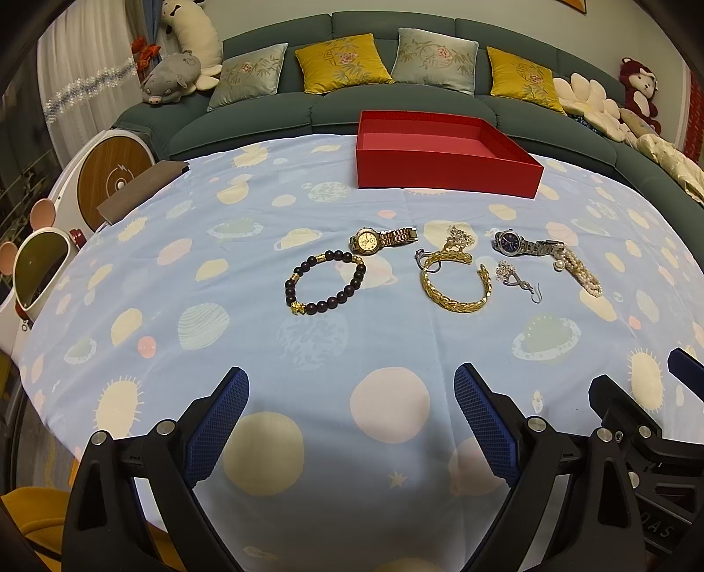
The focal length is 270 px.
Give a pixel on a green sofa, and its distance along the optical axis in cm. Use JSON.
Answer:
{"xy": [264, 124], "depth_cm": 86.3}

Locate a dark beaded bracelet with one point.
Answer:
[325,282]

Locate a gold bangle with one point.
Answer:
(455,283)

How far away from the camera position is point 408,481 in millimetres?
118

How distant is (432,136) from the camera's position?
1.450ft

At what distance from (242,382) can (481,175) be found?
32.1 centimetres

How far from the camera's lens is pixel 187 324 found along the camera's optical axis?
0.634ft

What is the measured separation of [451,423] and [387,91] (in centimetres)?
116.3

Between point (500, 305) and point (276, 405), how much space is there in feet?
0.573

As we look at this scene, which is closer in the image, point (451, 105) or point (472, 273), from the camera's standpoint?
point (472, 273)

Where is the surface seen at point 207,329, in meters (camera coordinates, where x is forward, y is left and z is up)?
(0.189, 0.114, -0.026)

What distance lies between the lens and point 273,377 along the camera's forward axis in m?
0.164

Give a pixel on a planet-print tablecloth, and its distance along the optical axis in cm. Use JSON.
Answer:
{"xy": [198, 309], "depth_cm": 20.4}

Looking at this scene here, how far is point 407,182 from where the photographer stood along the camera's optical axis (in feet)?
0.986

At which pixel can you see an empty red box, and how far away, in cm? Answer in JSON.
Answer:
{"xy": [445, 169], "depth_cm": 28.0}

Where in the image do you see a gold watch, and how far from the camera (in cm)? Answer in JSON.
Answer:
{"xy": [380, 239], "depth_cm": 23.7}

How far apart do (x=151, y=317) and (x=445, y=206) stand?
1.054 ft

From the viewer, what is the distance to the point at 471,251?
22.8cm

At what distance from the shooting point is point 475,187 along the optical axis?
0.959 feet

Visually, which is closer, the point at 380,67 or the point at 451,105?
the point at 451,105

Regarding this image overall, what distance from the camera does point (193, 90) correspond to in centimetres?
95.2

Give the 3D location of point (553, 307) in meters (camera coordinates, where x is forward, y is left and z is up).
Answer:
(0.182, -0.165, -0.010)

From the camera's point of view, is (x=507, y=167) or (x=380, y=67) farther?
(x=380, y=67)
